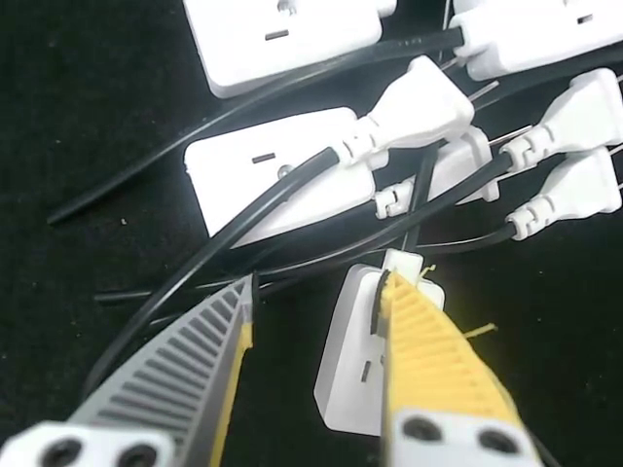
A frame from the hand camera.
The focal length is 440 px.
**How much farther into the scene does point (608, 391) lie than point (601, 19)?
[A] 1.1 cm [B] 4.6 cm [C] 2.2 cm [D] 0.5 cm**
B

**How much farther into the scene does point (51, 75) lie than point (471, 379)?
[A] 4.1 cm [B] 6.9 cm**
A

**Please give distance of point (601, 19) from point (608, 391).
[A] 13.5 cm [B] 7.9 cm**
A

